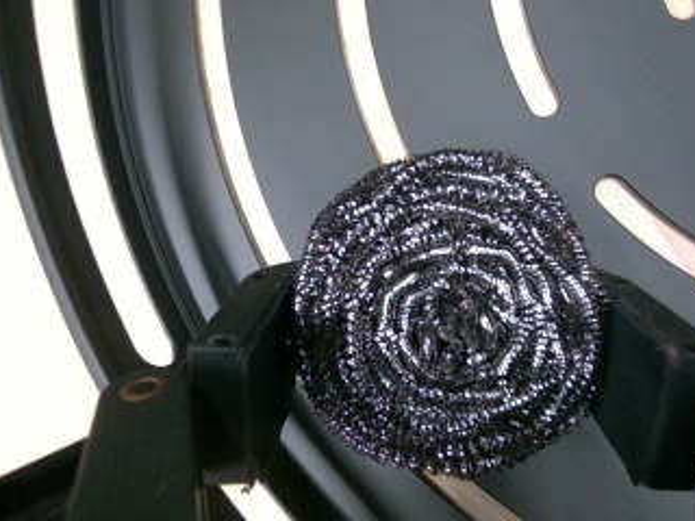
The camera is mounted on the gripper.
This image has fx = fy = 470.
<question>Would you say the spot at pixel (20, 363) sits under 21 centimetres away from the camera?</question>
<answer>yes</answer>
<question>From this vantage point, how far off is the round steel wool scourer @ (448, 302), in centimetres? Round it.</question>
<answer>About 7 centimetres.</answer>
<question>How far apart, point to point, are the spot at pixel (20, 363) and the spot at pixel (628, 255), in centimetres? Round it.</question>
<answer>It's about 17 centimetres.</answer>
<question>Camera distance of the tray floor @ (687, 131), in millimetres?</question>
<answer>I'd say 109 millimetres.</answer>
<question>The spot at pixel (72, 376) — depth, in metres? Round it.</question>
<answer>It's about 0.14 metres away.</answer>
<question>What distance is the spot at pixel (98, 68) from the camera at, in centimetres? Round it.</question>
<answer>Estimated at 14 centimetres.</answer>
